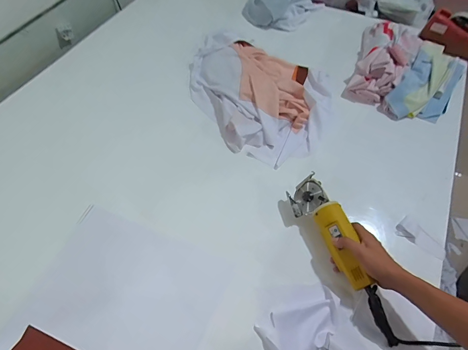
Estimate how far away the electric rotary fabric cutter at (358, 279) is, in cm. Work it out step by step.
Edges: (285, 191), (398, 344)
Real size across the view ≈ 37.5 cm
Apparent size = √((398 − 285)² + (344 − 191)²) = 190 px
Focal length ≈ 300 px
Depth = focal length × real size / apparent size = 300 × 37.5 / 190 = 59.2 cm
